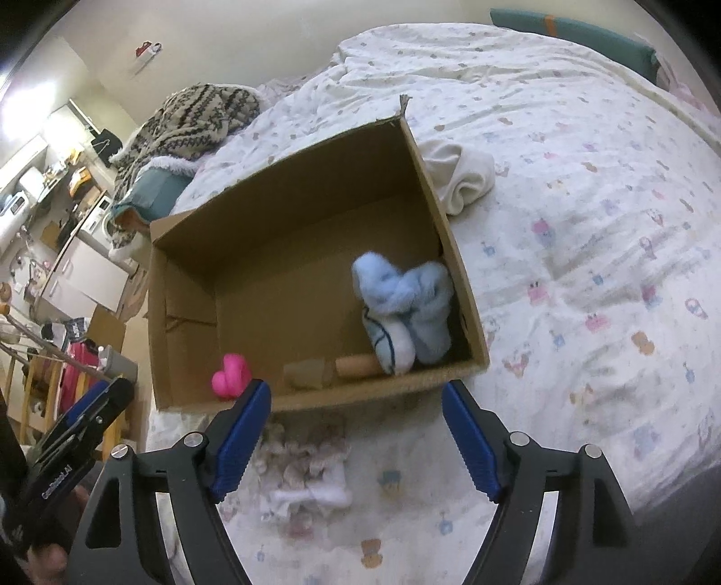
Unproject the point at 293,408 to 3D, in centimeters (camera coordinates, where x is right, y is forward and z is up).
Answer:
(-4.0, 16.0, -5.9)

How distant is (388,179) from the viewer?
0.237 metres

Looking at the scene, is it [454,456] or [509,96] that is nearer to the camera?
[454,456]

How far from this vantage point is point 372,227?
10.60 inches

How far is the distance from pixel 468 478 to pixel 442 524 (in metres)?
0.040

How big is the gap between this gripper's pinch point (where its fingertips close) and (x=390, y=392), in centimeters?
2.6

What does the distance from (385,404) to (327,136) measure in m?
0.584

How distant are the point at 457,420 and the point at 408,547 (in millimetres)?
145

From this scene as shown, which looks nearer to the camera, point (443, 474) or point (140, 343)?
point (443, 474)

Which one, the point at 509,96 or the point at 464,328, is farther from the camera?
the point at 509,96

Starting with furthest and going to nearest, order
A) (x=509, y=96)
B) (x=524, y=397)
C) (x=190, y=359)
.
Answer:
(x=509, y=96) → (x=190, y=359) → (x=524, y=397)

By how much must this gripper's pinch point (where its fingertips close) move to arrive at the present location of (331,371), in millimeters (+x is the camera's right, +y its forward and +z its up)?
(-26, 125, -19)

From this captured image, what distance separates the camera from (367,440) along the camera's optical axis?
0.213 m

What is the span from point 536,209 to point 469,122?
0.241 m

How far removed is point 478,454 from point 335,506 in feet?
0.520

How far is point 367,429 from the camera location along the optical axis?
217mm

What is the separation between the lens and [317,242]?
11.29 inches

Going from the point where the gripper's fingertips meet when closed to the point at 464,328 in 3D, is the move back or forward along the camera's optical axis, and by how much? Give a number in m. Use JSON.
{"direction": "forward", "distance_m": 0.068}

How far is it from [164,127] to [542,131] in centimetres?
99.4

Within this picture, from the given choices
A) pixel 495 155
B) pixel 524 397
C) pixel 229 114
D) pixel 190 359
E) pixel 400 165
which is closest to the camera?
pixel 524 397

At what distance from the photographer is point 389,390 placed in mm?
149

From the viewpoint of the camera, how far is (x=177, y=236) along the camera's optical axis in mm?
242

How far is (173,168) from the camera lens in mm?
530

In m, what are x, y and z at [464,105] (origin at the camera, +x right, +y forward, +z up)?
(0.216, 0.416, 0.419)

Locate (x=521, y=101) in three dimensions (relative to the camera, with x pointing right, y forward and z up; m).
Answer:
(0.311, 0.344, 0.403)

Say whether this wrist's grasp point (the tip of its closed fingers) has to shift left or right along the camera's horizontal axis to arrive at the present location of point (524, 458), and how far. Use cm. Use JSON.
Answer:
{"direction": "right", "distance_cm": 4.6}

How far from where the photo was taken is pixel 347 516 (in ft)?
0.600
